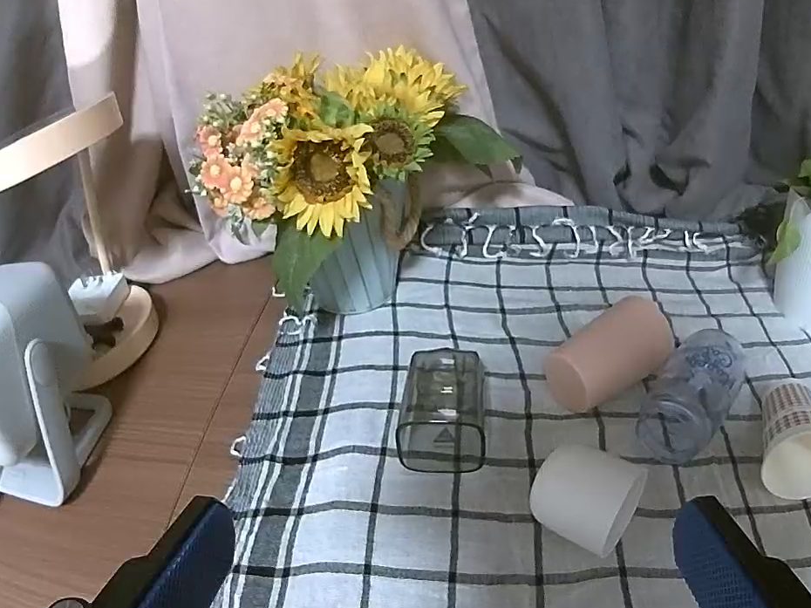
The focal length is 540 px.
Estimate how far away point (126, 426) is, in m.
0.465
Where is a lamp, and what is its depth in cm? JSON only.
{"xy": [110, 315], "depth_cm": 54.2}
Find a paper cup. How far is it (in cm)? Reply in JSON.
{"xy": [800, 441], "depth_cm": 34.5}
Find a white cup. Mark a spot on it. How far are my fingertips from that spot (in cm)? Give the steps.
Where the fingertips would meet: at (451, 487), depth ≈ 13.1 cm
White cup: at (586, 500), depth ≈ 32.6 cm
Ahead = object depth - fingertip depth = 32.6 - 13.1 = 19.5 cm
Right of the fingertips ≈ 8.6 cm
Down from the fingertips ≈ 6.3 cm
Distance = √(ahead² + right² + down²) = √(19.5² + 8.6² + 6.3²) = 22.2 cm
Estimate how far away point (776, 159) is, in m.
0.606
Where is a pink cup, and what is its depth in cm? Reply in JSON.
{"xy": [608, 365], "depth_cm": 44.1}
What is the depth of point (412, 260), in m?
0.671
